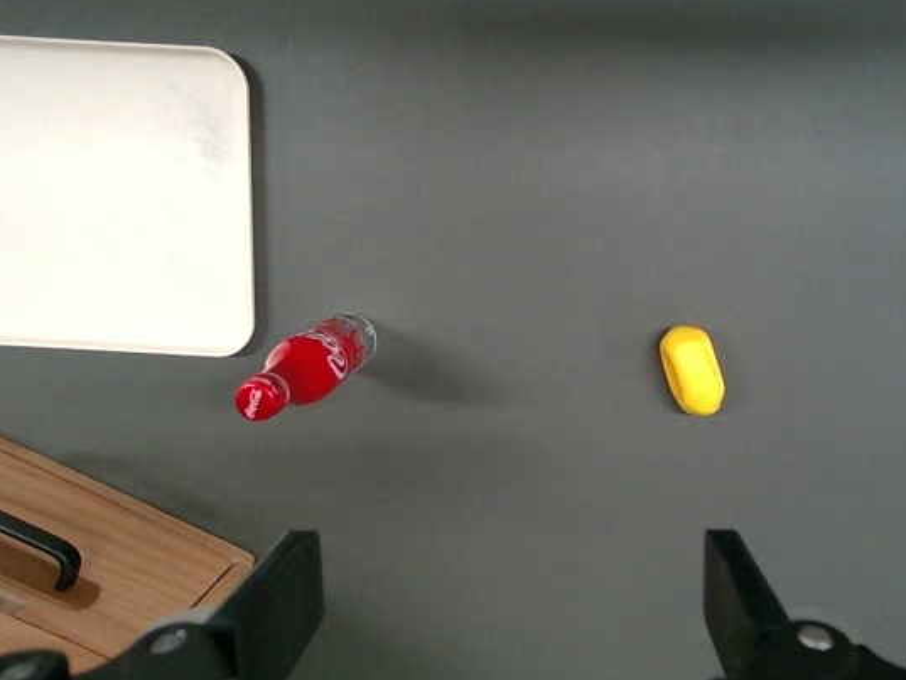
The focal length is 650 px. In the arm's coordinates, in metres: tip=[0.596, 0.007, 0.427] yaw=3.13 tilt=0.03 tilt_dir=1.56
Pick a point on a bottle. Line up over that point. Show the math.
Bottle: pixel (311, 361)
Where the gripper would land: (537, 300)
Error right in the picture ≈ -0.161 m
Error up in the picture ≈ -0.023 m
Picture right, in the arm's axes = (cos(yaw), sin(yaw)) = (cos(3.13), sin(3.13)) = (-1.000, 0.012)
Picture up, in the arm's axes = (-sin(yaw), cos(yaw)) = (-0.012, -1.000)
Move = error right × picture right + error up × picture up = -0.161 × (-1.000, 0.012) + (-0.023) × (-0.012, -1.000) = (0.161, 0.021) m
Target = tip + move = (0.596, 0.007) + (0.161, 0.021) = (0.757, 0.028) m
Distance to move = √(0.161² + 0.021²) = 0.162 m
Lined up before the move (within 0.02 m)? 0.162 ≥ 0.02, so no
